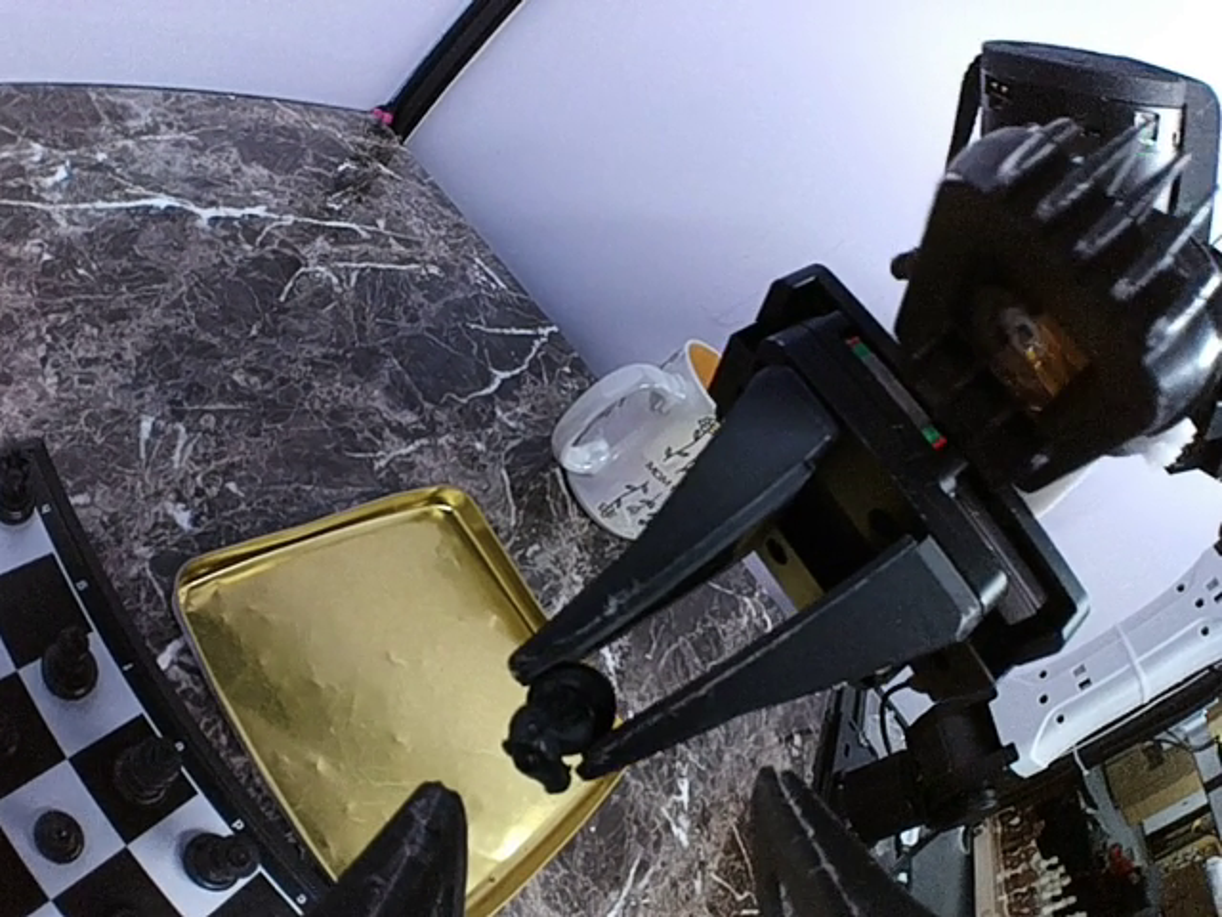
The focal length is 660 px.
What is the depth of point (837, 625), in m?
0.108
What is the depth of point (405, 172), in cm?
54.1
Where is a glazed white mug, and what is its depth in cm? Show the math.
Pixel: (631, 438)
Opposite edges: (579, 503), (702, 342)
Apparent size = sqrt((702 - 579)^2 + (503 - 342)^2) = 203 px
True size ≈ 13.3 cm
Distance = focal length * true size / apparent size = 660 * 13.3 / 203 = 43.2 cm
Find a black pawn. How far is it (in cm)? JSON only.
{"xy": [69, 667], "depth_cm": 14.8}
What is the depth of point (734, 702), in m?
0.109
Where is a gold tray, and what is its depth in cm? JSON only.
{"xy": [358, 631], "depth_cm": 26.3}
